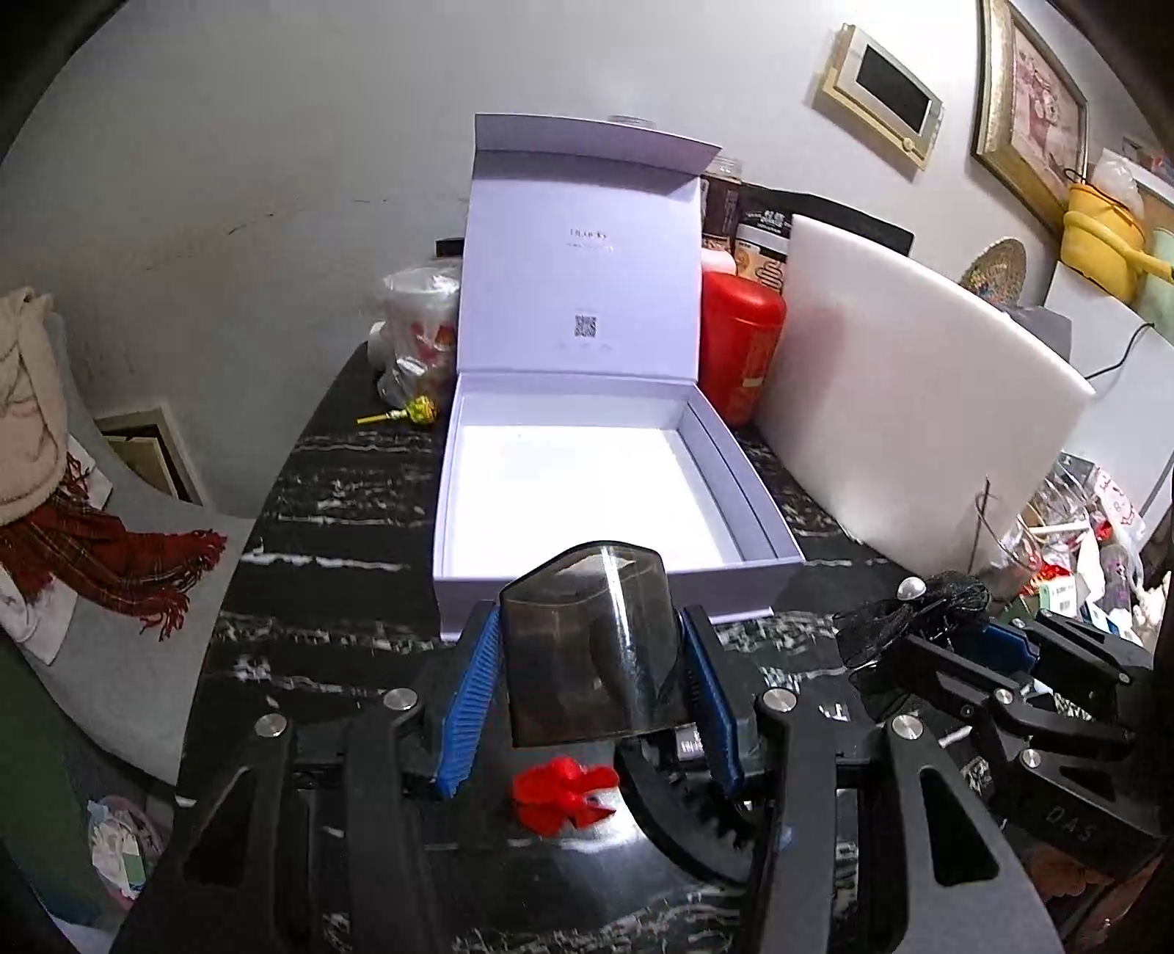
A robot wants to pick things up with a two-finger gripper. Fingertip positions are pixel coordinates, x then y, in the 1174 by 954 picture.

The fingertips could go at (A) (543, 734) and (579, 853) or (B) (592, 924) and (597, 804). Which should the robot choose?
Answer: A

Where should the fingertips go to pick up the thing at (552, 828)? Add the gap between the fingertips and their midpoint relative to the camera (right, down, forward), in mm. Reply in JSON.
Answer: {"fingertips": [[547, 743], [574, 842]], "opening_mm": 56, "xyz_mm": [-12, 146, 188]}

